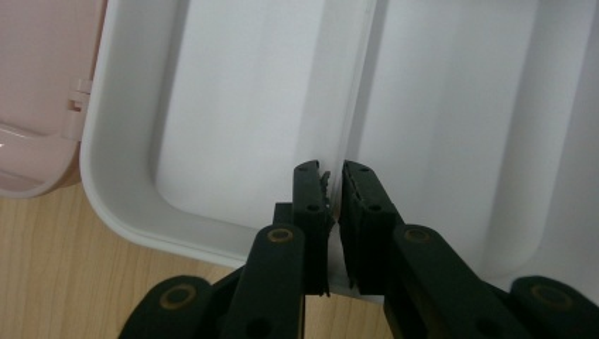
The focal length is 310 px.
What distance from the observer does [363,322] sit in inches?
8.53

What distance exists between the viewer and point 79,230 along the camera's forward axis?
23.7cm

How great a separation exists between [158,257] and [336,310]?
13.8cm

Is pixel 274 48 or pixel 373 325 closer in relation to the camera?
pixel 274 48

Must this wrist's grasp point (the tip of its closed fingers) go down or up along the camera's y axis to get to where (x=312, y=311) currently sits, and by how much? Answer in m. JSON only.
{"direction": "down", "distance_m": 0.095}

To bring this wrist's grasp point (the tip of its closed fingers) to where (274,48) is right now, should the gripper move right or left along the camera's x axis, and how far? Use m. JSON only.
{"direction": "left", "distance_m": 0.023}

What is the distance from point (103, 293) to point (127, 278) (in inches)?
0.92

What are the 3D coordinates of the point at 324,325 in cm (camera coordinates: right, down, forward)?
(1.8, 11.2, 22.0)

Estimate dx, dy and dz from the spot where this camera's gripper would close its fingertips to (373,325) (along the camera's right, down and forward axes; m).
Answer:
(0.043, 0.103, 0.102)

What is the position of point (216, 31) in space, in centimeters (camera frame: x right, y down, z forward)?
(-4.6, -7.7, 16.9)

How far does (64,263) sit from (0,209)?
6.8 cm

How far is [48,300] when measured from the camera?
24.1cm

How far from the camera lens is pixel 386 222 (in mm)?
79

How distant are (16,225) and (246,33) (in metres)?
0.242

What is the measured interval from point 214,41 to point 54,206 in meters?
0.190

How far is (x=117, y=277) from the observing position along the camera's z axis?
9.24 inches

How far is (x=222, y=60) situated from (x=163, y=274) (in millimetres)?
165

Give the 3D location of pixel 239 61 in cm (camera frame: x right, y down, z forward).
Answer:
(-3.3, -6.0, 16.8)

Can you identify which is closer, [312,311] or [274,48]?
[274,48]

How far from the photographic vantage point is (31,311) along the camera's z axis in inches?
9.55

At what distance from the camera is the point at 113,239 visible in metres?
0.234

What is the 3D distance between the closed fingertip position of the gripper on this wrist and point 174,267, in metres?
0.169

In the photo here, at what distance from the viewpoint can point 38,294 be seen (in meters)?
0.242

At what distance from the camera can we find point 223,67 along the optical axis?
169mm
